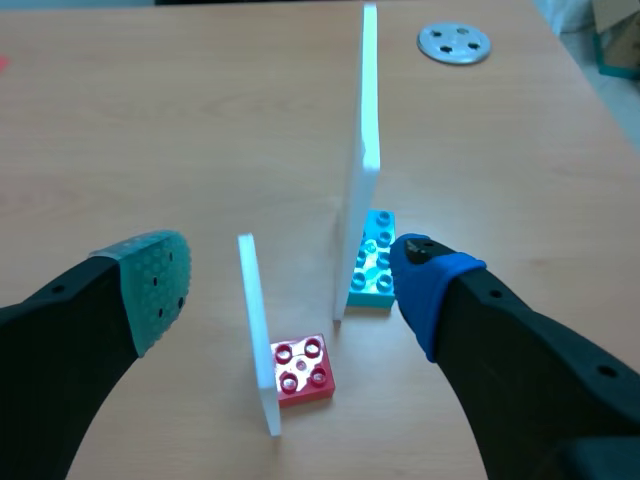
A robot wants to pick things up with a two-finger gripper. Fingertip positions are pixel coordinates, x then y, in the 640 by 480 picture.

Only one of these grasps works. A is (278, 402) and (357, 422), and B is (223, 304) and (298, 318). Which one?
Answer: B

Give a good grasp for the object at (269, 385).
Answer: [[225, 338], [298, 330]]

